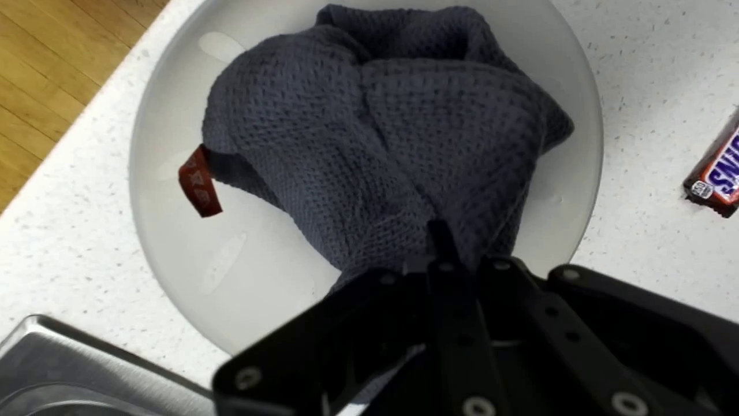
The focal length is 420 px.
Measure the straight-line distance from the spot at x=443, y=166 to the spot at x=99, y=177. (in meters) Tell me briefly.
The estimated distance from the spot at x=99, y=177 to the spot at x=443, y=166 is 0.197 m.

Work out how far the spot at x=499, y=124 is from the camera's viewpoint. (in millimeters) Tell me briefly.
Seen from the camera, the spot at x=499, y=124 lies at a depth of 142 mm.

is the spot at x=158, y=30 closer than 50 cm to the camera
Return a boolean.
True

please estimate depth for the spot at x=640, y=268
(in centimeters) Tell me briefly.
From the viewpoint of this photo, the spot at x=640, y=268 is 33.9 cm away.

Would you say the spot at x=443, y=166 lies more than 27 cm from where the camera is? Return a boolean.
False

